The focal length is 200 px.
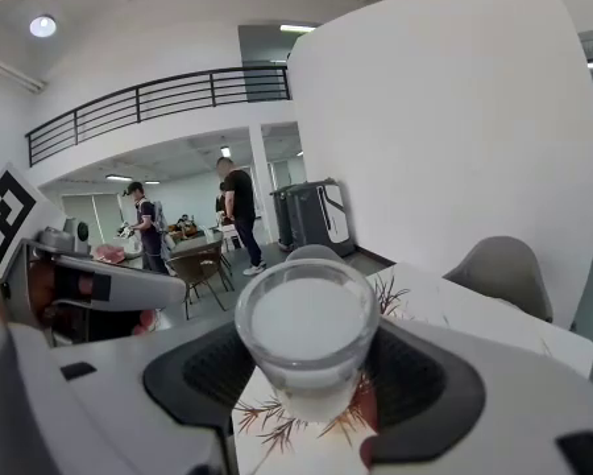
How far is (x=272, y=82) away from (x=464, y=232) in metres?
4.45

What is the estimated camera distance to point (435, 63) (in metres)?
0.90

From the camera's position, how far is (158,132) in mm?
3109

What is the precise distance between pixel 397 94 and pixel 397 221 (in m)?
1.20

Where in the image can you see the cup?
(307, 322)

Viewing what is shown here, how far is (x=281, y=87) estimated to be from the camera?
3.65m

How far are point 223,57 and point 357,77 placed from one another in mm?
3384

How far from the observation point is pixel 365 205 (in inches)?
90.42

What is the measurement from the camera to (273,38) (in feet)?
13.18

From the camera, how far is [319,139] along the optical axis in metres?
2.94

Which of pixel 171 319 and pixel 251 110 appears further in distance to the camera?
pixel 251 110

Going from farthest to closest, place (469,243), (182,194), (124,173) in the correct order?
1. (182,194)
2. (124,173)
3. (469,243)

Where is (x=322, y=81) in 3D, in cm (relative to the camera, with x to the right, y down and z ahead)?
(34.2, -220.8, 232.8)

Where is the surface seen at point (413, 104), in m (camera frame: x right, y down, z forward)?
(0.922, -1.045, 1.234)

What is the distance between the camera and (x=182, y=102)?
3161 mm

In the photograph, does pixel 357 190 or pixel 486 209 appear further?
pixel 357 190

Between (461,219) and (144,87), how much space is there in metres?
5.47

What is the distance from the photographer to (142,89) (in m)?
2.87
